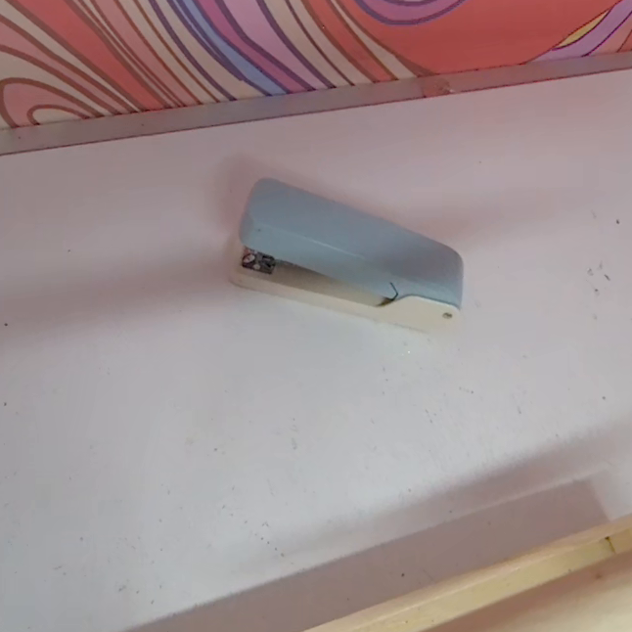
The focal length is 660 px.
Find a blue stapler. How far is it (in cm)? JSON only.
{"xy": [345, 252], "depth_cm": 39.4}
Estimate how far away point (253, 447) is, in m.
0.389
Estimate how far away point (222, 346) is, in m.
0.411
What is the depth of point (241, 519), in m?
0.370
